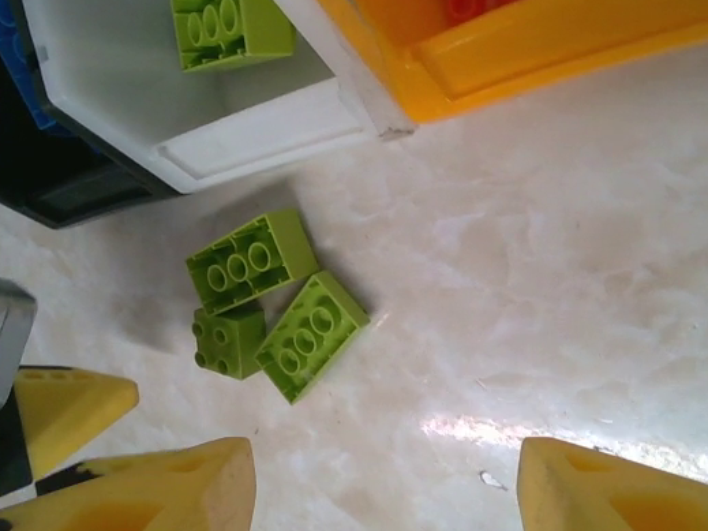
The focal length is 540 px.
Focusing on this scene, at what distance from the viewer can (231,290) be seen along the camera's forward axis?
0.26 meters

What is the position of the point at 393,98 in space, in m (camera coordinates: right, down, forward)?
(0.012, -0.051, 0.164)

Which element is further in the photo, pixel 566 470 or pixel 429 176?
pixel 429 176

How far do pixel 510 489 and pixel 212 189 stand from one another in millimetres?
201

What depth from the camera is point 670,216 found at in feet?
0.54

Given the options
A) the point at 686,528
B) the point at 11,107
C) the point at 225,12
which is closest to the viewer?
the point at 686,528

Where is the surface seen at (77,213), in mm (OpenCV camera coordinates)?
(-148, -28, 295)

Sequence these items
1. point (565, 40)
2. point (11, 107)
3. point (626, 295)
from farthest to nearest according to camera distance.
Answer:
point (11, 107) → point (626, 295) → point (565, 40)

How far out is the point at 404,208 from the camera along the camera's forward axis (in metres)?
0.22

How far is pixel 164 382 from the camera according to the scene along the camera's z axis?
344mm

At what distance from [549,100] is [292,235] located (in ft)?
0.39

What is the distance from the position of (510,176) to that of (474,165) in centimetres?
1.5

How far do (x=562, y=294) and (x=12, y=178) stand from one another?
0.28 m

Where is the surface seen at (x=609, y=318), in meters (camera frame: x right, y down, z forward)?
(0.089, 0.019, 0.182)

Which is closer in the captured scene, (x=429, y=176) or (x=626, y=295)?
(x=626, y=295)

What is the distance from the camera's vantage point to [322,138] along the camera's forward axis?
193 mm

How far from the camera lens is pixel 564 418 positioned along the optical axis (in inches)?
7.83

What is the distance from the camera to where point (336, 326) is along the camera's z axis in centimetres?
23.7

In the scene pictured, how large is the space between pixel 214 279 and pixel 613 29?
0.20 metres

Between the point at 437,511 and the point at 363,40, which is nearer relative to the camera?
the point at 363,40

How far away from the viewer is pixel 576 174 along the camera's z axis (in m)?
0.18

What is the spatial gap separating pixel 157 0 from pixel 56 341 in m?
0.28

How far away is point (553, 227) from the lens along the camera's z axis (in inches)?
7.33
